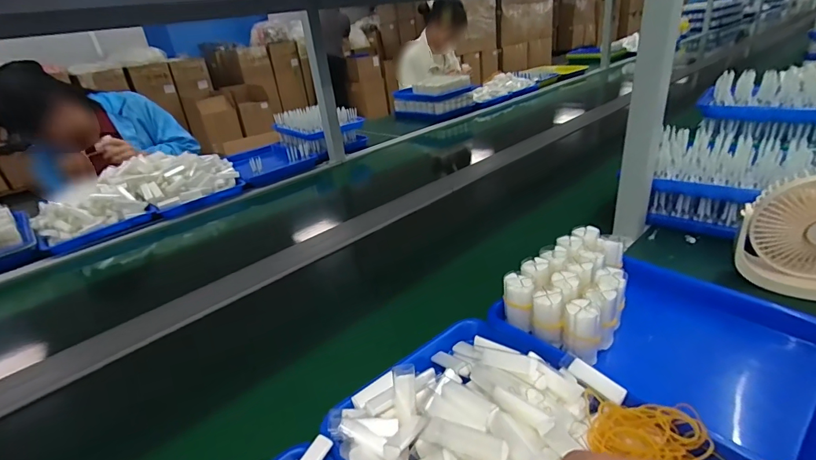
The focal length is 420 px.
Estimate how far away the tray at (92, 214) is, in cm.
107.8
